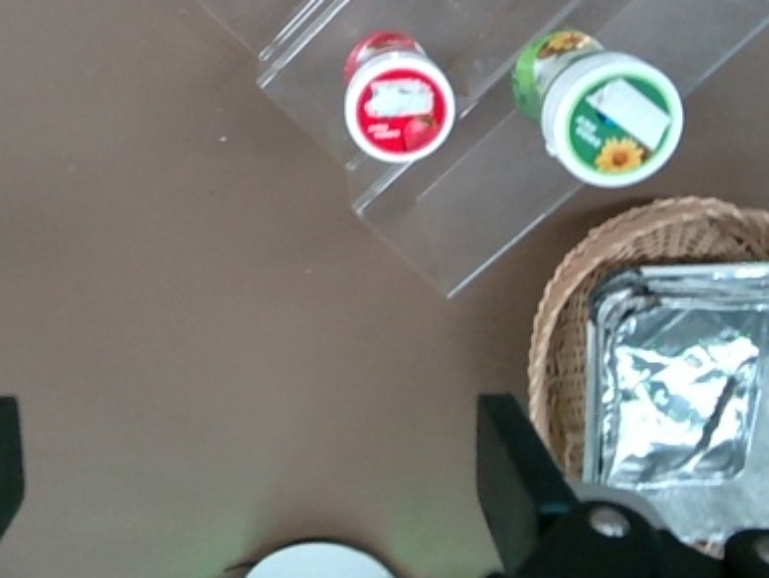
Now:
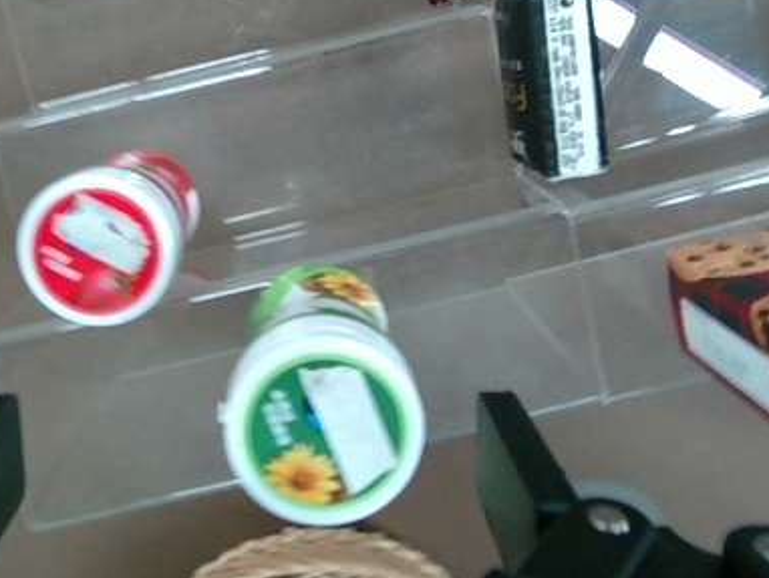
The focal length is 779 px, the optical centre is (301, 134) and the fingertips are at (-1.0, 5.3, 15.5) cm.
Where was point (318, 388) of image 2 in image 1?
[602, 102]
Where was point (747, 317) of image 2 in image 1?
out of view
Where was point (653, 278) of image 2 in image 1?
out of view
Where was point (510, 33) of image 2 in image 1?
out of view
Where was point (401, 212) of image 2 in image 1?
out of view
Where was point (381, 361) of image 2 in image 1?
[629, 66]
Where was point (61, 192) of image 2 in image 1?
[358, 89]
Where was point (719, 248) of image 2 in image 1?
out of view
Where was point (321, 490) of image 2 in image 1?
[634, 158]
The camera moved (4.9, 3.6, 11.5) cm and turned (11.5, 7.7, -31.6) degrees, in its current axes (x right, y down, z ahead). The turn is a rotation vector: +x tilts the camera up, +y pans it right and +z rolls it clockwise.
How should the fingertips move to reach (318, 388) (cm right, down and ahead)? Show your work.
Same point in image 1: (602, 102)
Lens distortion: small
Corrected for the turn = (602, 102) rotated by (-11.5, -7.7, 31.6) degrees = (430, 384)
Parallax in x = 430 - 318 = 112 px
Pixels from centre = 430 - 301 = 129 px
Depth = (focal length · move right - pixels from centre · move ahead) / parallax = (779 · 4.9 - 129 · 11.5) / 112 = (3817.1 - 1483.5) / 112 = 2333.6 / 112 = 20.8 cm
Right of the camera = (x - centre x) · depth / focal length = (318 - 301) · 20.8 / 779 = 0.5 cm
Down from the camera = (y - centre y) · depth / focal length = (388 - 134) · 20.8 / 779 = 6.8 cm
Offset = (right, down, depth) - fingertips = (0.5, 6.8, 20.8) - (-1.0, 5.3, 15.5) = (1.5, 1.5, 5.3) cm
Between the fingers? no
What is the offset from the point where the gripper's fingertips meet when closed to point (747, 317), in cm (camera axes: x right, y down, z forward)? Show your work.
Same point in image 1: out of view, so can't triangulate
Depth by eye ≈ 23.5 cm
Right of the camera ≈ 13.6 cm
Down from the camera ≈ 5.6 cm
Offset = (right, down, depth) - fingertips = (13.6, 5.6, 23.5) - (-1.0, 5.3, 15.5) = (14.6, 0.3, 8.0) cm
Between the fingers? no
